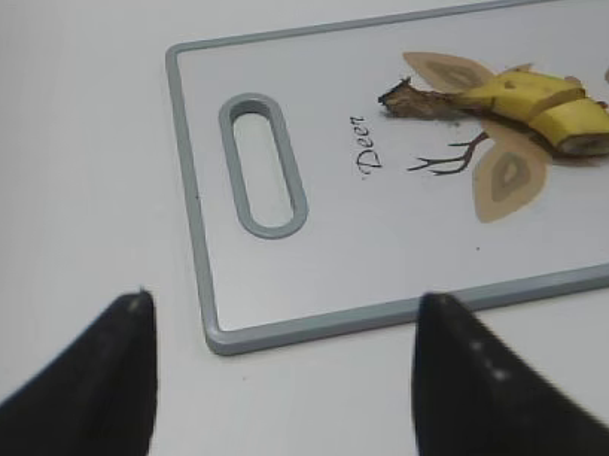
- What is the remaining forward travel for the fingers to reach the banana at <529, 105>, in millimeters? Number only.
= 312
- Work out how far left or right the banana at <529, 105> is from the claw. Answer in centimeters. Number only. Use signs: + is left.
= -14.7
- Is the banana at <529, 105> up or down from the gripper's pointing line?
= down
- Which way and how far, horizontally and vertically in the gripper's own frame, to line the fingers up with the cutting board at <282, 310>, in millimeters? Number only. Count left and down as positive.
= (-2, 131)
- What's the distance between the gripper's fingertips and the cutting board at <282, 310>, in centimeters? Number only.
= 25.3
